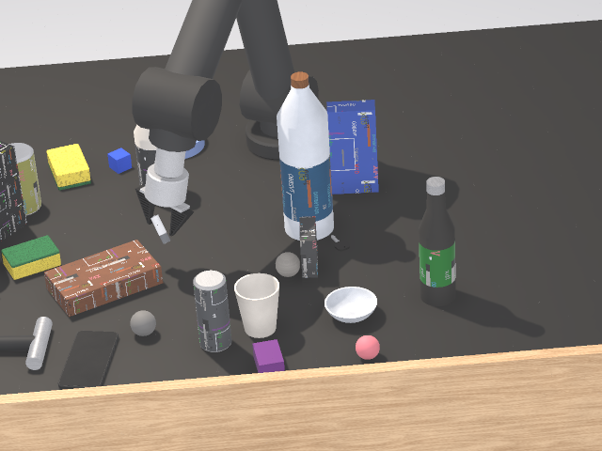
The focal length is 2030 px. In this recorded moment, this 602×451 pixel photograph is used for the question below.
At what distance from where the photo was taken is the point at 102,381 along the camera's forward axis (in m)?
3.285

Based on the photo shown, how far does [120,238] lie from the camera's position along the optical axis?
142.95 inches

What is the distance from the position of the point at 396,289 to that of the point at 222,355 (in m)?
0.332

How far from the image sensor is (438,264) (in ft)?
11.030

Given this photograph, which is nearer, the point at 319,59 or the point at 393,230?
the point at 393,230

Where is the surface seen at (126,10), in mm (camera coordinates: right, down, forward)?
(-495, -610, 5778)

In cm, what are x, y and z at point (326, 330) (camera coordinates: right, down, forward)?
(4.3, 17.4, 337.4)

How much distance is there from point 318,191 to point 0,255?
0.574 m

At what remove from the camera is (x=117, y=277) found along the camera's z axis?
3.468 meters

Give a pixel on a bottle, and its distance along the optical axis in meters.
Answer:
(436, 248), 3.344 meters

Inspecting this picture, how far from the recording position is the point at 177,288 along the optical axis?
137.57 inches

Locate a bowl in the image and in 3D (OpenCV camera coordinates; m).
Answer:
[351,303], at (0.085, 0.132, 3.422)

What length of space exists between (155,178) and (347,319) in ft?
1.324

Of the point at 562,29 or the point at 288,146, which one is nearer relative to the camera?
the point at 288,146

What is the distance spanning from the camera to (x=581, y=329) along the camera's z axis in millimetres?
3338

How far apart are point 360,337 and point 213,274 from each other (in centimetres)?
26.0

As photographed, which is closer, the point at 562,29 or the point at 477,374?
the point at 477,374

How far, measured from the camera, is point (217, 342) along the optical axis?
332.6 cm

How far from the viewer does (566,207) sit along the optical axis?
143.02 inches
